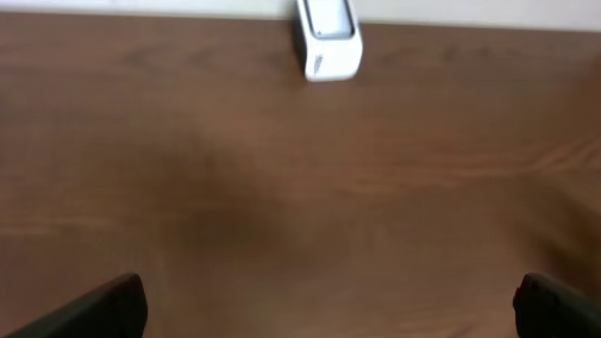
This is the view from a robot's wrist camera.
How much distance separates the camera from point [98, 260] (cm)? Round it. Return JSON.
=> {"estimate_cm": 40}
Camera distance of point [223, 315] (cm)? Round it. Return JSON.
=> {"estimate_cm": 40}
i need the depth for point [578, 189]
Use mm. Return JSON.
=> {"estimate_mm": 572}
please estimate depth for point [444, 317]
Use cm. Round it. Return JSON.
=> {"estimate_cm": 43}
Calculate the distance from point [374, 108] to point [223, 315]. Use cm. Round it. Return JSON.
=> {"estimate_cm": 35}
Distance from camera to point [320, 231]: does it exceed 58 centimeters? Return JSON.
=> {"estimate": false}
